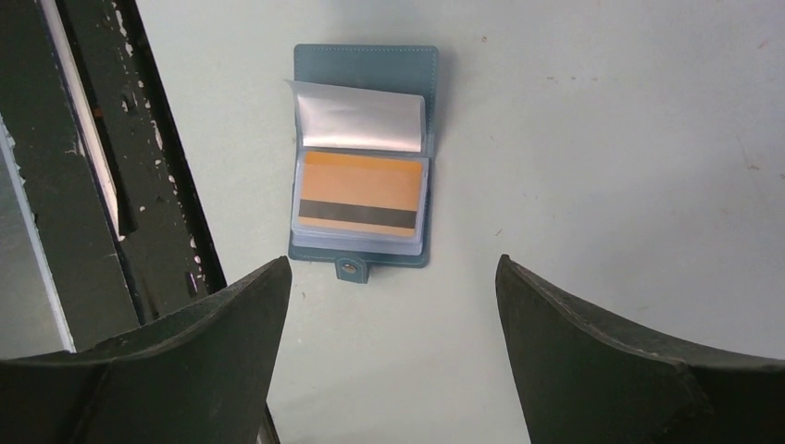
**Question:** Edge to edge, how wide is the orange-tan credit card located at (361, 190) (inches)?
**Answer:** Close to 2.2 inches.

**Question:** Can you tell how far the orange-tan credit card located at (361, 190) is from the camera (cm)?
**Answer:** That's 29.0 centimeters.

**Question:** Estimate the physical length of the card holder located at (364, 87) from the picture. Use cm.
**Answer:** It comes to about 16.5 centimeters.

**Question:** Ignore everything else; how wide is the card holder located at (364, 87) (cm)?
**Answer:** Somewhere near 9.9 centimeters.

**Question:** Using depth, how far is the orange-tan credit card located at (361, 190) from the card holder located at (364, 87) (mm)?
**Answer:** About 73 millimeters apart.

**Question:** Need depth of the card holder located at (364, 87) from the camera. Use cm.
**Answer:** Roughly 28.3 centimeters.

